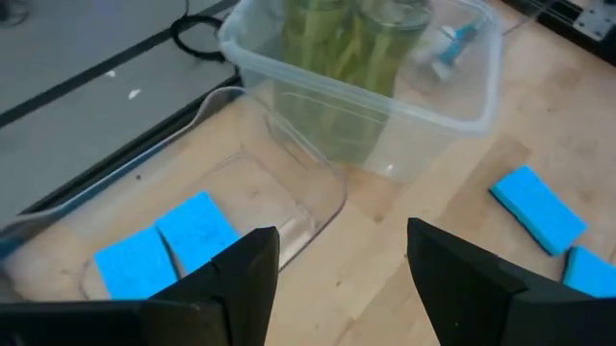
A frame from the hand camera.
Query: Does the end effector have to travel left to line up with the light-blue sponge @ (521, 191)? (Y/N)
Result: N
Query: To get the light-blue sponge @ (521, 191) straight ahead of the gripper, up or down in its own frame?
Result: down
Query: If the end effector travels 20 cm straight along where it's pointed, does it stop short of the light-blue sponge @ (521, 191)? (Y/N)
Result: Y
